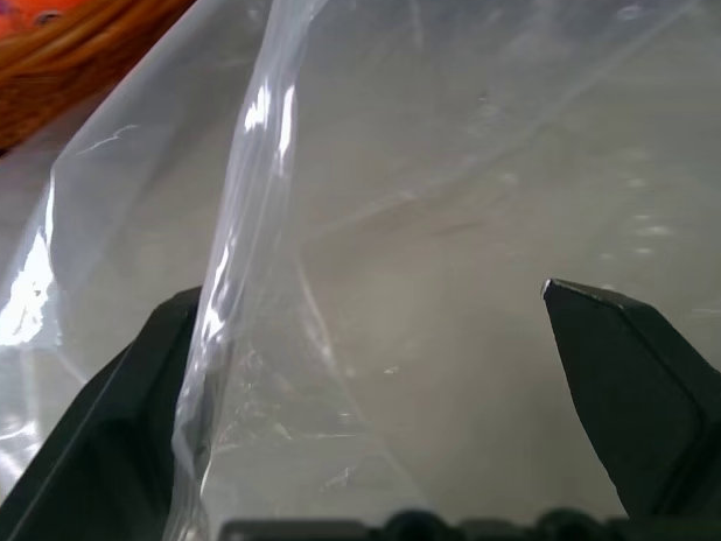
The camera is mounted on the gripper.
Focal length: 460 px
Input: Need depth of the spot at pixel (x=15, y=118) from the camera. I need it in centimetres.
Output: About 19.8 cm.
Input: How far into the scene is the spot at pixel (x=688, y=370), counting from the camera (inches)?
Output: Approximately 2.6 in.
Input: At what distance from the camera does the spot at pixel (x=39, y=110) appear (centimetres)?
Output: Estimated at 19.8 cm.
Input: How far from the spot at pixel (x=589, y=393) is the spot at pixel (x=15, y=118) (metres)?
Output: Around 0.241 m, point to point.
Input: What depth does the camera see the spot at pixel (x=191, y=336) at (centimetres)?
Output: The spot at pixel (x=191, y=336) sits about 7.5 cm away.
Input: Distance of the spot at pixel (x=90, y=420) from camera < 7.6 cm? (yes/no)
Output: Yes
